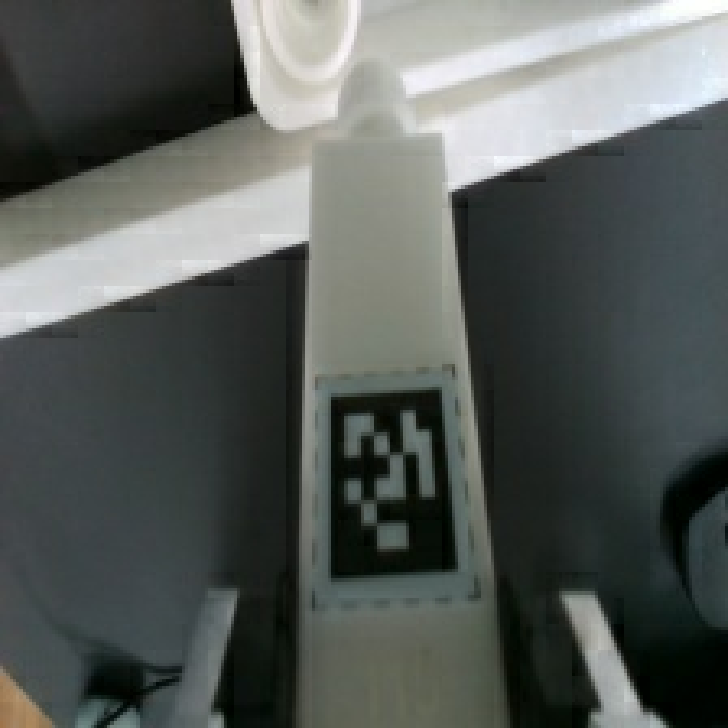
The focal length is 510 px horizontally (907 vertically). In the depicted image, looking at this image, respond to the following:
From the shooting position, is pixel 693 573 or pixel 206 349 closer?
pixel 206 349

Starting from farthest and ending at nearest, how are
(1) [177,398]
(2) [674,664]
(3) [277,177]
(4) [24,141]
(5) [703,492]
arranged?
(2) [674,664] > (5) [703,492] > (1) [177,398] > (4) [24,141] > (3) [277,177]

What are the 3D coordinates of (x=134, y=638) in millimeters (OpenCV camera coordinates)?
(-186, 125, 409)

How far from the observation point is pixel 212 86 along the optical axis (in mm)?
216

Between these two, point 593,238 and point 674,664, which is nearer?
point 593,238

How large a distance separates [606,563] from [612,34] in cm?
28.3

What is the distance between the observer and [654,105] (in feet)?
0.648

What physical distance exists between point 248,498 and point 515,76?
0.229 metres

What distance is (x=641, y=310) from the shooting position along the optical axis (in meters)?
0.286

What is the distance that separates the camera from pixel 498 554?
38.9 centimetres

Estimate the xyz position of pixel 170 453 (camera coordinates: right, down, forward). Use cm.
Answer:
(-12.2, 3.3, 31.6)

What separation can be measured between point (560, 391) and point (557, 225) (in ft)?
0.250

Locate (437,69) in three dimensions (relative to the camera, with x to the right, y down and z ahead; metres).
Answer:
(0.026, -0.061, 0.193)

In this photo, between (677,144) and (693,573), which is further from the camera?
(693,573)

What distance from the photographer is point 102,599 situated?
38.3cm

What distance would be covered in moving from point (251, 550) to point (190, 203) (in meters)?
0.196

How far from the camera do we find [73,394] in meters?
0.290

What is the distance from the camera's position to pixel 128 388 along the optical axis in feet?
0.951

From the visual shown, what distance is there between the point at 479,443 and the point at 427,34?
0.168 metres

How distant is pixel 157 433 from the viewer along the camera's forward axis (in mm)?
308

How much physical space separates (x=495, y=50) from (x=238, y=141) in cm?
10.5

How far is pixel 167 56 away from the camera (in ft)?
0.690

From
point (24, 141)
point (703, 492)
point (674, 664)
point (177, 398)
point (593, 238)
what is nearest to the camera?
point (24, 141)
